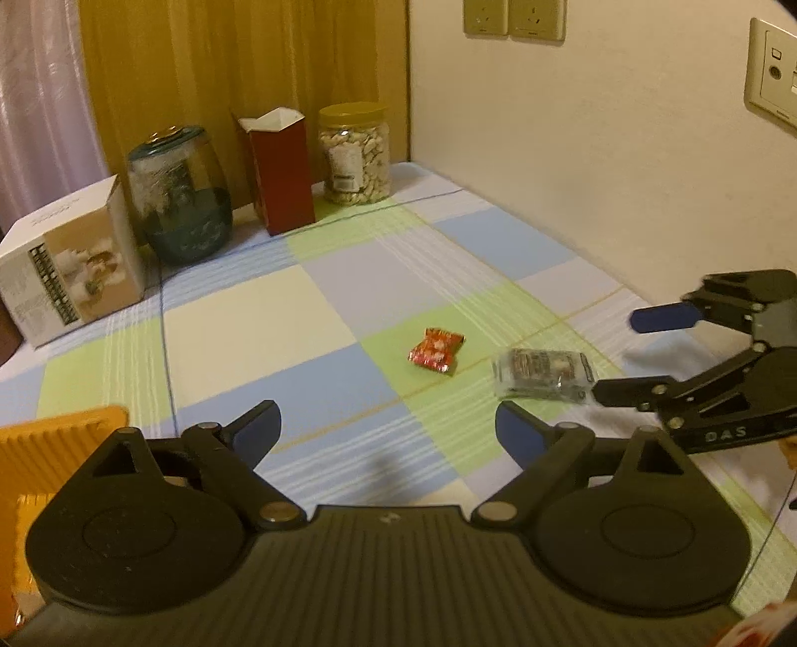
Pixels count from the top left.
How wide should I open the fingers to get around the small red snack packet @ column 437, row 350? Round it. 3 centimetres.
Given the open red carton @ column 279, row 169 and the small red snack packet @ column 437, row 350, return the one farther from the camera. The open red carton.
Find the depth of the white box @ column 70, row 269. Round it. 30 centimetres.
